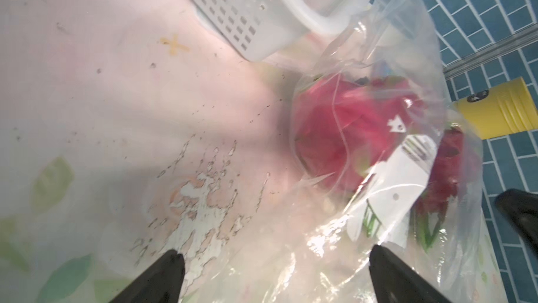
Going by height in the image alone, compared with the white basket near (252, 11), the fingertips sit lower.
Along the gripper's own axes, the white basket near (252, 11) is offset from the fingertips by 0.02 meters left, 0.10 meters up and 0.13 meters forward.
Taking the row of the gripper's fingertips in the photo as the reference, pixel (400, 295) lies below it.
